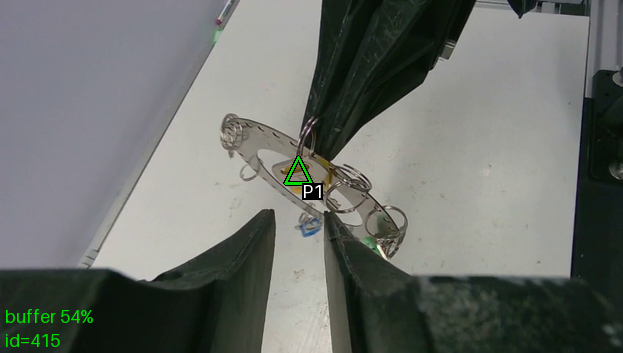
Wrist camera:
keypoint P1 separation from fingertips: 22 millimeters
